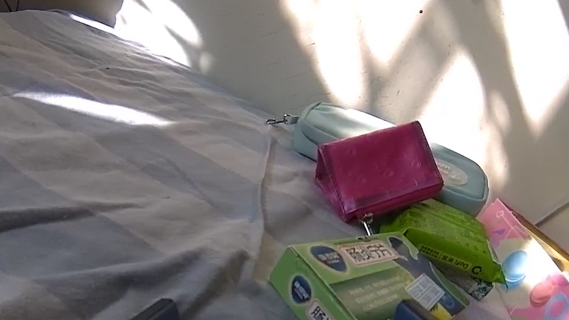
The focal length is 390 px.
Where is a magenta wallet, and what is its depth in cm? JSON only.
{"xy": [383, 171], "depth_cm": 32.2}
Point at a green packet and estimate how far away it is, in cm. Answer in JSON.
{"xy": [447, 235], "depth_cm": 31.5}
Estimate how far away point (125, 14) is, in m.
0.463
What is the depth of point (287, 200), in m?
0.291
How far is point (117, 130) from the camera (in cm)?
25.4
